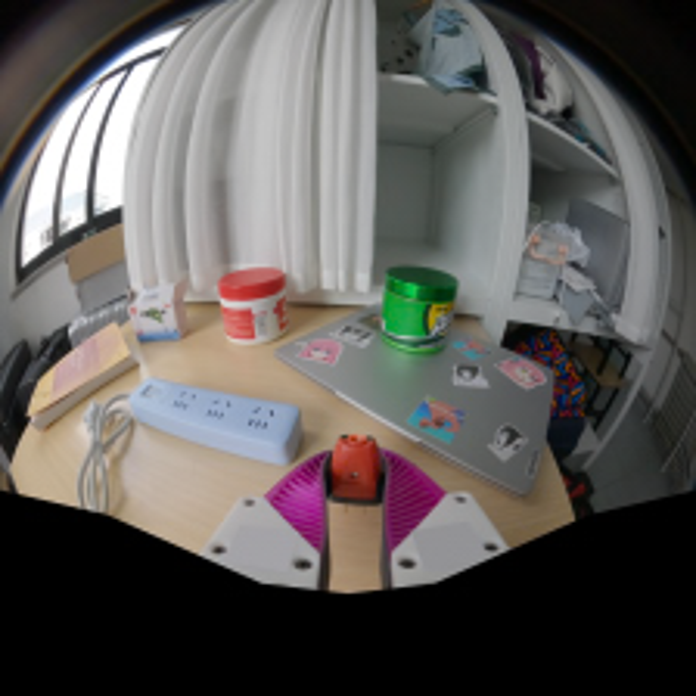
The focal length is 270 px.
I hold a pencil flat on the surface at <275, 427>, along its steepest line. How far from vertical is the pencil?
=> About 86 deg.
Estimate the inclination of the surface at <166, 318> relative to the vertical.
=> About 4 deg.
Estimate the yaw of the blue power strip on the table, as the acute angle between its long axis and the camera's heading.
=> About 83 deg.
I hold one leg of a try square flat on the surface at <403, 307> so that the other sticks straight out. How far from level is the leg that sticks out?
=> About 3 deg.
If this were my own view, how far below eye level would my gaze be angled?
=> About 31 deg.
